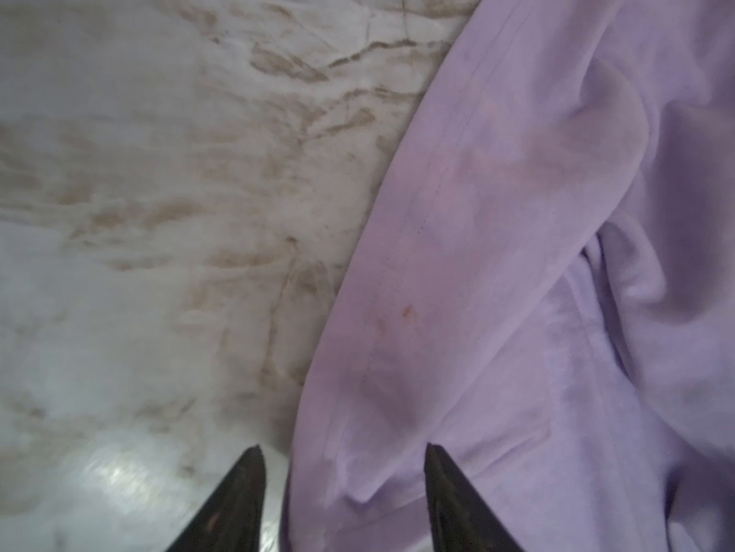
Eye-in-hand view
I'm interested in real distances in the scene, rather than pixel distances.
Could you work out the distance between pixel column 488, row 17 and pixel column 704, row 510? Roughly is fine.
Around 0.24 meters.
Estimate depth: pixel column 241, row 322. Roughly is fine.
Around 0.11 meters.
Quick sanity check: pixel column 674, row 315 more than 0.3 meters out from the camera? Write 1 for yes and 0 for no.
0
